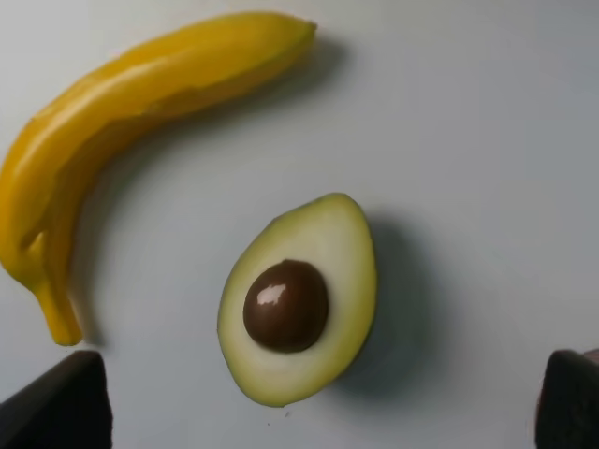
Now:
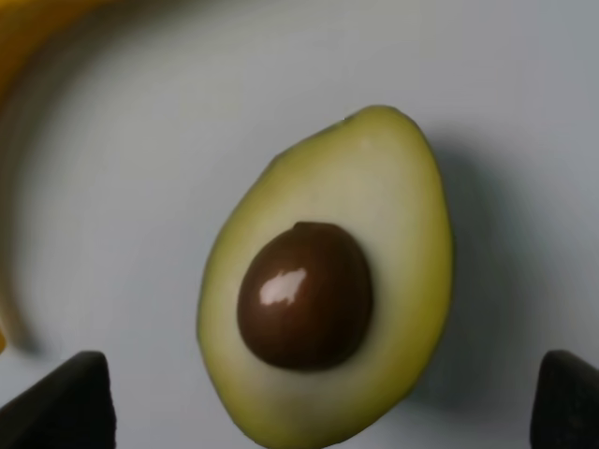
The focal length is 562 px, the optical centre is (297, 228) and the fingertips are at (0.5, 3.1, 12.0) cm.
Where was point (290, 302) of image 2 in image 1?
[275, 303]
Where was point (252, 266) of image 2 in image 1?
[254, 284]
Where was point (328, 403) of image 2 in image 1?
[298, 374]
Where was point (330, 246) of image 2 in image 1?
[303, 273]
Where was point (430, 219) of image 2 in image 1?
[363, 260]
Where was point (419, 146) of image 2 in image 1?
[359, 218]
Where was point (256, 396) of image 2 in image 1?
[253, 367]
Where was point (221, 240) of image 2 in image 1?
[236, 268]
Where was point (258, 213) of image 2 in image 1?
[260, 252]
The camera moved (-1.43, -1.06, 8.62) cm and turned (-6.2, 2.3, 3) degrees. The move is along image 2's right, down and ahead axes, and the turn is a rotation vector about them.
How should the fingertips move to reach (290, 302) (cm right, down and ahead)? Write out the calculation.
Match in image 1: (275, 303)
Lens distortion: small
With the camera's turn undone = (275, 303) rotated by (6.2, -2.3, -3) degrees = (255, 243)
Parallax in y = 243 - 302 = -59 px
Pixels from centre = 243 - 228 = 15 px
Depth = (focal length * move down - pixels from centre * move ahead) / parallax = (562 * (-1.06) - 15 * 8.62) / (-59) = (-595.72 - 129.3) / (-59) = -725.02 / (-59) = 12.3 cm
Right of the camera = (x - centre x) * depth / focal length = (290 - 297) * 12.3 / 562 = -0.2 cm
Down from the camera = (y - centre y) * depth / focal length = (302 - 228) * 12.3 / 562 = 1.6 cm
From the fingertips = (right, down, depth) - fingertips = (-0.2, 1.6, 12.3) - (0.5, 3.1, 12.0) = (-0.7, -1.5, 0.3) cm
Between the fingers? maybe
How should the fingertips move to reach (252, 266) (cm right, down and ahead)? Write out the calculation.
Match in image 1: (254, 284)
Lens distortion: small
With the camera's turn undone = (254, 284) rotated by (6.2, -2.3, -3) degrees = (233, 226)
Parallax in y = 226 - 266 = -40 px
Pixels from centre = 226 - 228 = -2 px
Depth = (focal length * move down - pixels from centre * move ahead) / parallax = (562 * (-1.06) - (-2) * 8.62) / (-40) = (-595.72 - (-17.24)) / (-40) = -578.48 / (-40) = 14.5 cm
Right of the camera = (x - centre x) * depth / focal length = (252 - 297) * 14.5 / 562 = -1.2 cm
Down from the camera = (y - centre y) * depth / focal length = (266 - 228) * 14.5 / 562 = 1.0 cm
From the fingertips = (right, down, depth) - fingertips = (-1.2, 1.0, 14.5) - (0.5, 3.1, 12.0) = (-1.7, -2.1, 2.5) cm
Between the fingers? no
